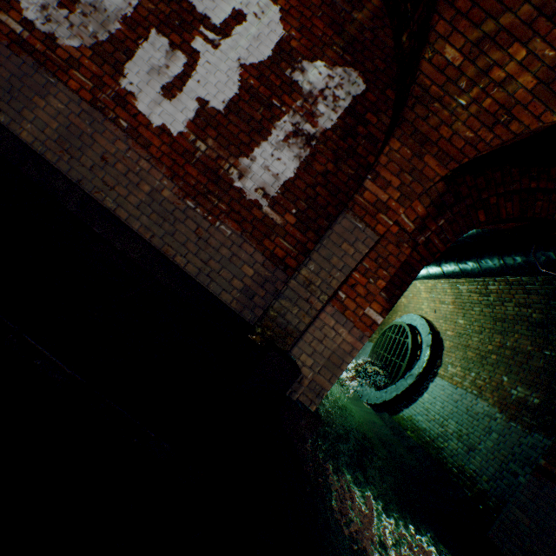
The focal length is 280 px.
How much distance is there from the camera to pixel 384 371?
9.22 meters

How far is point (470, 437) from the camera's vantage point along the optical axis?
221 inches

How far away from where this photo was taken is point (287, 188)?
3057mm

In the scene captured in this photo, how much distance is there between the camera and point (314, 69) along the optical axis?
10.2ft

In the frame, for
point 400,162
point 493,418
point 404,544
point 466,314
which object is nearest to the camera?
point 400,162

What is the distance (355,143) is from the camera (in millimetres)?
3115

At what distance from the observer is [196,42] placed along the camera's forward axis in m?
3.05

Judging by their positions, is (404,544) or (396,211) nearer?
(396,211)

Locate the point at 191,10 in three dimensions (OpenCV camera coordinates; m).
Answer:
(-0.95, -2.94, 3.06)

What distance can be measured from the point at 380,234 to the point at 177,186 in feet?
7.27

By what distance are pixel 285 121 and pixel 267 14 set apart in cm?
123

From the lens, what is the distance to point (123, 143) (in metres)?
2.97

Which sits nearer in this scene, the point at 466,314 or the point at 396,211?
the point at 396,211

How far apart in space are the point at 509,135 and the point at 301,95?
2108 mm

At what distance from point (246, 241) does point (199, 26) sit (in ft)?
7.98

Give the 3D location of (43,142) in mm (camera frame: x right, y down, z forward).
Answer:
(-2467, -1424, 2930)

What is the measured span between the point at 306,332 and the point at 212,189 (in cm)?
183

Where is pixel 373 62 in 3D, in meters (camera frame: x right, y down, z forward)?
(1.08, -2.45, 3.16)

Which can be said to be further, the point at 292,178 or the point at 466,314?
the point at 466,314

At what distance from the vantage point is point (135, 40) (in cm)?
302

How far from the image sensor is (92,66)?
298cm

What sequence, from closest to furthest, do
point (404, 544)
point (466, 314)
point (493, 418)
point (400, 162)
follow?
point (400, 162)
point (404, 544)
point (493, 418)
point (466, 314)

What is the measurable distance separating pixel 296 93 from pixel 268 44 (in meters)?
0.63
